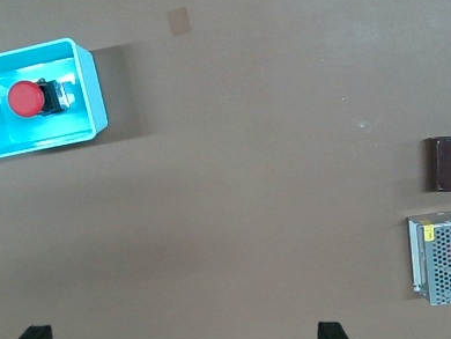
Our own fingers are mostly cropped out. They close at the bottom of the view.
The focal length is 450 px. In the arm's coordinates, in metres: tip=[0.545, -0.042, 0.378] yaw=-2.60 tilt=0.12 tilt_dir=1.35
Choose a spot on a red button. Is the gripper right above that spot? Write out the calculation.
Red button: pixel (26, 101)
Where the gripper would land: (234, 159)
Gap right in the picture ≈ -0.220 m
Gap up in the picture ≈ 0.078 m
Picture right, in the arm's axes = (cos(yaw), sin(yaw)) = (cos(-2.60), sin(-2.60)) = (-0.857, -0.516)
Picture up, in the arm's axes = (-sin(yaw), cos(yaw)) = (0.516, -0.857)
Move = gap right × picture right + gap up × picture up = -0.220 × (-0.857, -0.516) + 0.078 × (0.516, -0.857) = (0.229, 0.047) m
Goal = tip + move = (0.545, -0.042) + (0.229, 0.047) = (0.774, 0.005) m
Distance to move = √(0.229² + 0.047²) = 0.234 m
Lined up (within 0.02 m)? 0.234 ≥ 0.02, so no
